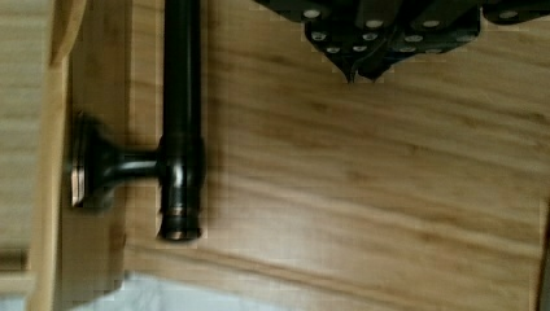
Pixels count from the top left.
what depth is the surface at (152, 192) at
28.7 centimeters
From the viewpoint of this shot, is the surface at (210, 109) under 16 centimeters away? Return a boolean.
false
What's the distance from my viewpoint to the surface at (100, 214)?
23.9 centimeters
